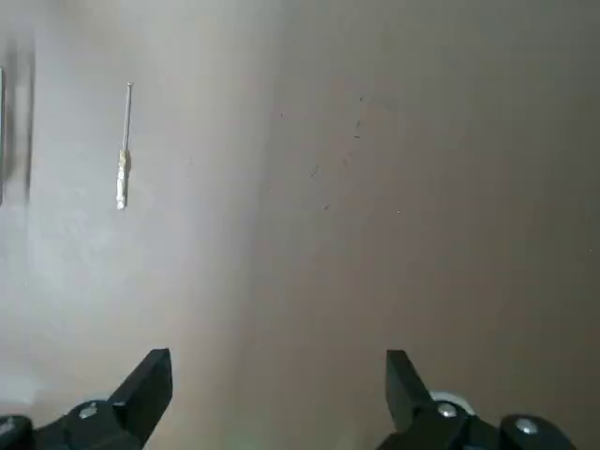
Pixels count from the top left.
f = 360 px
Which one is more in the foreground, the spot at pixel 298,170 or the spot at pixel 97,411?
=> The spot at pixel 97,411
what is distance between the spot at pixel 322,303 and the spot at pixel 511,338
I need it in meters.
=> 0.318 metres
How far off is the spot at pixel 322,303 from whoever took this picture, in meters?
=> 0.597 metres
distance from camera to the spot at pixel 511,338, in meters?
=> 0.594 metres
